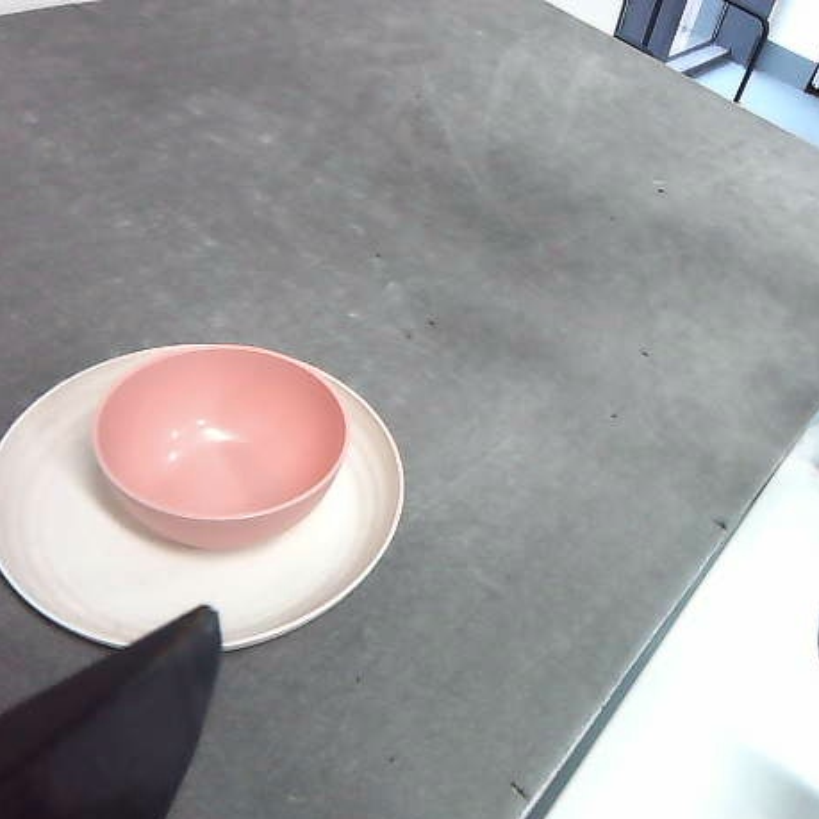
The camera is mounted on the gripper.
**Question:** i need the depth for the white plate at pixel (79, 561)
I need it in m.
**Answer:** 0.401 metres.

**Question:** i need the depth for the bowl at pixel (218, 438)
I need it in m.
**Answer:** 0.470 metres.

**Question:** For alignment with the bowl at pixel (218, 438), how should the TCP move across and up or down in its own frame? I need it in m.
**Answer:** Left by 0.177 metres / down by 0.098 metres.

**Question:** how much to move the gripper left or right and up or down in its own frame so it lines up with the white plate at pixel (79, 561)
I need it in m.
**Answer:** Left by 0.219 metres / down by 0.130 metres.

